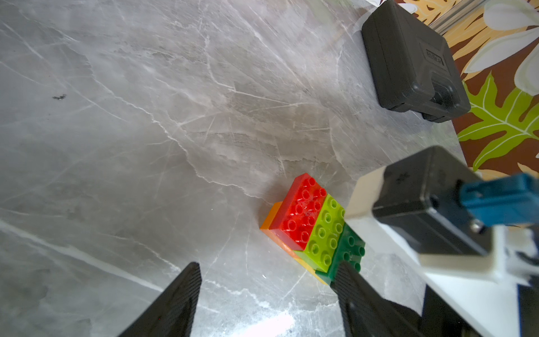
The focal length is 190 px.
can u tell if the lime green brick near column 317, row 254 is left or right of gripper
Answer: right
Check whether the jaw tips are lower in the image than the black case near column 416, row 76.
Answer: yes
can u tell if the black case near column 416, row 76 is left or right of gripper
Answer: right
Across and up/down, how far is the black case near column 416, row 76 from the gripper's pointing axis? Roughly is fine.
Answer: right: 25 centimeters; up: 7 centimeters
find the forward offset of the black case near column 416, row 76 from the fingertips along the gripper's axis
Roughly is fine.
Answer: approx. 28 centimeters
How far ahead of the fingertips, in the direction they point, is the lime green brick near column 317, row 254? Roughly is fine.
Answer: approx. 6 centimeters
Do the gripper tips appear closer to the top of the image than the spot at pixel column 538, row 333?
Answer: yes
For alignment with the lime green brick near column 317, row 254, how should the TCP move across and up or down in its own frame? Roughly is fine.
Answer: right: 4 centimeters; down: 6 centimeters
